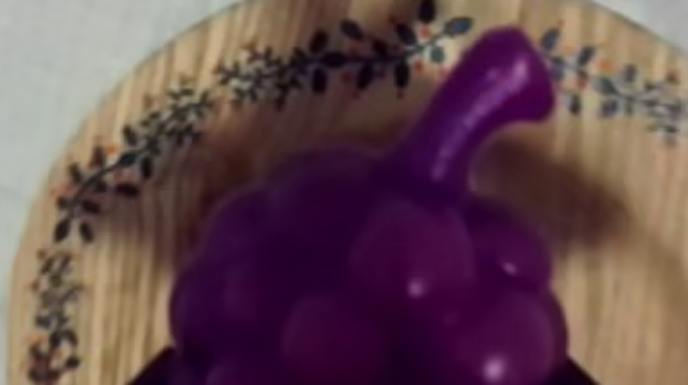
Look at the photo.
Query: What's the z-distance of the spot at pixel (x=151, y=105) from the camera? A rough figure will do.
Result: The spot at pixel (x=151, y=105) sits about 0.22 m away.
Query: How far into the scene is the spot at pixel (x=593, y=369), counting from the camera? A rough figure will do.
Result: The spot at pixel (x=593, y=369) sits about 0.21 m away.
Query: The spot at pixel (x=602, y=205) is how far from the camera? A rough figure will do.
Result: The depth is 0.20 m.
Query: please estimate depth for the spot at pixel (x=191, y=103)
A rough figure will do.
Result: Roughly 0.22 m from the viewpoint.
